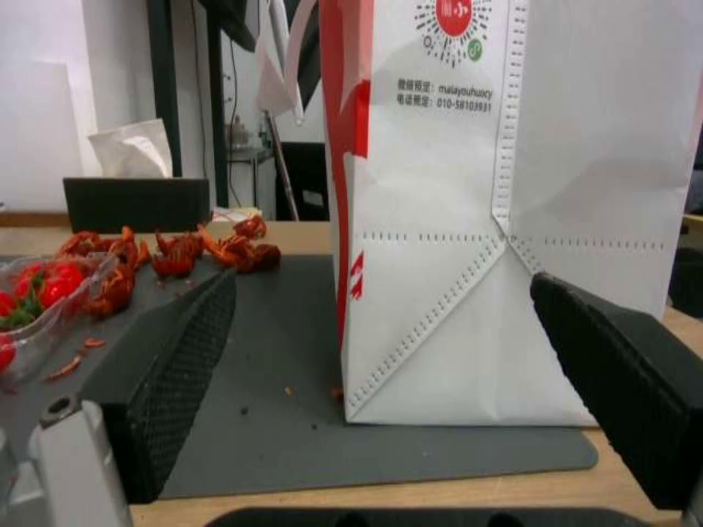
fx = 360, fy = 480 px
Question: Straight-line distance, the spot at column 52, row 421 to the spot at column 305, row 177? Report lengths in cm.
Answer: ~260 centimetres

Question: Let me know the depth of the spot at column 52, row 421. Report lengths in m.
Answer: Maybe 0.07 metres.

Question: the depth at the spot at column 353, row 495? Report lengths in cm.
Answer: The camera is 20 centimetres from the spot at column 353, row 495.

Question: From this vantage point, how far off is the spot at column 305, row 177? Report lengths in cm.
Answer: Roughly 261 centimetres.

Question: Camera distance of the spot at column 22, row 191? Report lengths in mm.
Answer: Depth: 687 millimetres.

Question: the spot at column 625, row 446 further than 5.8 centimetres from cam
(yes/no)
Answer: Yes

